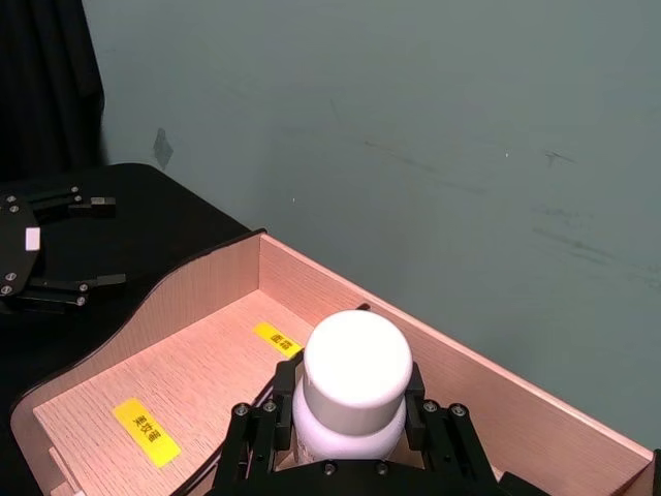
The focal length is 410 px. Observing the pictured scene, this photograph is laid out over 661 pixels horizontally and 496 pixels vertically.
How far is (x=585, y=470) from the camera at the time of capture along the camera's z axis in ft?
0.68

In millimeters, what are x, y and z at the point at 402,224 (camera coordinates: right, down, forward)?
(77, -24, 420)

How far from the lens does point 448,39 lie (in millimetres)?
329

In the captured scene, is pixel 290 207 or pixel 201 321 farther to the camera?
pixel 290 207

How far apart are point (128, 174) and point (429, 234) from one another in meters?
0.57

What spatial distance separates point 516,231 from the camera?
34.3 cm

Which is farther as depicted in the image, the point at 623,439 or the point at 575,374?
the point at 575,374

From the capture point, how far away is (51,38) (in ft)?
2.40

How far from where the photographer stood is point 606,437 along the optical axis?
0.20 m

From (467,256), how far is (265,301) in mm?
191

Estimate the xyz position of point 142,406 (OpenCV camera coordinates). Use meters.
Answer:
(-0.110, 0.094, 0.239)

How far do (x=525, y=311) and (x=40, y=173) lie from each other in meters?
0.92

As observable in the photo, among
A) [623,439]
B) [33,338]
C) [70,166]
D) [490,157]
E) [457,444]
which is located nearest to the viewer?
[457,444]

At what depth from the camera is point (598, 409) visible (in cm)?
34.4

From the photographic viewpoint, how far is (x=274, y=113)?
49.6 cm

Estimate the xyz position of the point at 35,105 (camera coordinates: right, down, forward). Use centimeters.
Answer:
(-55.0, -26.8, 75.9)

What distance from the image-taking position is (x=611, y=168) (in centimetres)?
28.3

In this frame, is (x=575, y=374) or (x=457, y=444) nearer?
(x=457, y=444)

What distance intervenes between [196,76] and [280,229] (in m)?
0.25

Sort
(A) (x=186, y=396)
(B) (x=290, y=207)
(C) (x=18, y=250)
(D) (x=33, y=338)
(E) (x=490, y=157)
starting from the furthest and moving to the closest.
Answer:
1. (B) (x=290, y=207)
2. (D) (x=33, y=338)
3. (E) (x=490, y=157)
4. (C) (x=18, y=250)
5. (A) (x=186, y=396)

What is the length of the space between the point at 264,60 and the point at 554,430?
457 millimetres

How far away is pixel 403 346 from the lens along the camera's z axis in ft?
0.43

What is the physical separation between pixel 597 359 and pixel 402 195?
22.0 centimetres
